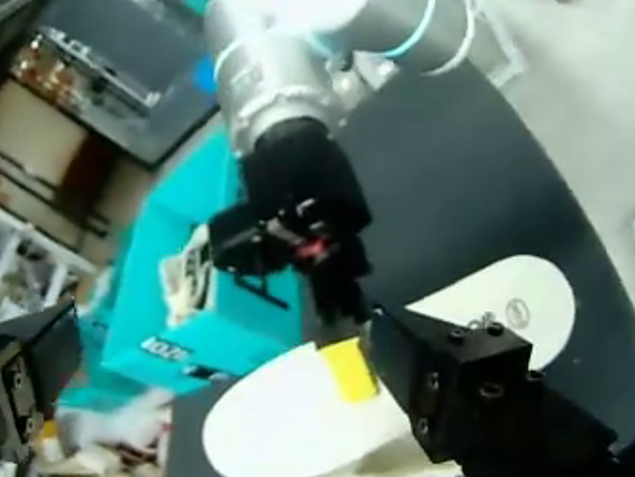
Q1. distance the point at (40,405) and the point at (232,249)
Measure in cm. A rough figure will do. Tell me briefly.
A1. Approximately 20 cm.

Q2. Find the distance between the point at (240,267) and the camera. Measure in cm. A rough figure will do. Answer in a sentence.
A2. It's about 28 cm away.

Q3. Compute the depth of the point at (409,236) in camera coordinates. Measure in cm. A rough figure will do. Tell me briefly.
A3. Looks like 51 cm.

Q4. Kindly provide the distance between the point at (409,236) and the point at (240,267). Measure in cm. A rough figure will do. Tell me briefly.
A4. About 29 cm, straight-line.

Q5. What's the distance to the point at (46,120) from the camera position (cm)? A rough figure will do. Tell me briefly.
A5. Estimated at 350 cm.

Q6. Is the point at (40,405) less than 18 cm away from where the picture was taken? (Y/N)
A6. Y

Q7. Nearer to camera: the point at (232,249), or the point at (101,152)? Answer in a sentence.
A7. The point at (232,249) is closer to the camera.

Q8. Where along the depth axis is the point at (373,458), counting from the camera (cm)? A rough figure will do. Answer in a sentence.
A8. It's about 37 cm away.

